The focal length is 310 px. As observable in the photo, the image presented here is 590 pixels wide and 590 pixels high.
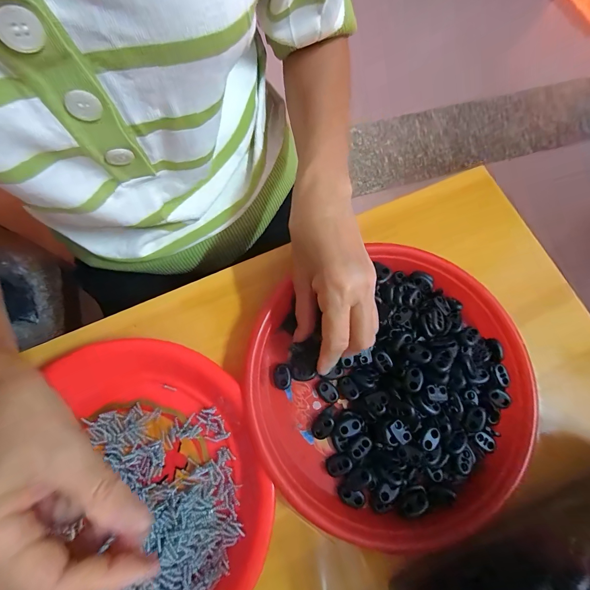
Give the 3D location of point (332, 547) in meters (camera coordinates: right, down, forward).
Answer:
(0.045, 0.304, 0.366)

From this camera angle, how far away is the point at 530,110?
42.34 inches

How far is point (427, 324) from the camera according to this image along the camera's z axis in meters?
0.263

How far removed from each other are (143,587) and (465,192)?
0.495 meters

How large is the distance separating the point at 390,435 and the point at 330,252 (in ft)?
0.511

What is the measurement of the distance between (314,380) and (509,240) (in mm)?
278

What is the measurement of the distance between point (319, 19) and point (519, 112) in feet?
3.874

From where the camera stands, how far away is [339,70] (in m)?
0.285

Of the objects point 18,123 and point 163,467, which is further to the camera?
point 163,467

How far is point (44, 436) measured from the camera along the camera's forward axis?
6.29 inches

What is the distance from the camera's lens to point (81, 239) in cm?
30.6

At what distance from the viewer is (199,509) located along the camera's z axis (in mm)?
237

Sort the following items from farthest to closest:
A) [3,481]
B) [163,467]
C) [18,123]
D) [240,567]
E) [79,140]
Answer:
[163,467] → [240,567] → [79,140] → [18,123] → [3,481]

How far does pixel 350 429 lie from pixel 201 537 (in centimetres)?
14.1

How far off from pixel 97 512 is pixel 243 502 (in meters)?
0.116

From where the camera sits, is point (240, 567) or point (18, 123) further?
point (240, 567)

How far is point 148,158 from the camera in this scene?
22.5cm

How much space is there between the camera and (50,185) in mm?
206

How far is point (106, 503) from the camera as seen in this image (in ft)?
0.529

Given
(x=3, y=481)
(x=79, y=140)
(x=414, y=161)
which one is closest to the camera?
(x=3, y=481)

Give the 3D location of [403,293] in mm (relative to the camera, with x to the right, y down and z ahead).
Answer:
(97, -1, 275)

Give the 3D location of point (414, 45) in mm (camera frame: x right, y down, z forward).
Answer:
(670, -1399, 1712)

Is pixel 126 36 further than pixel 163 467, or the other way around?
pixel 163 467
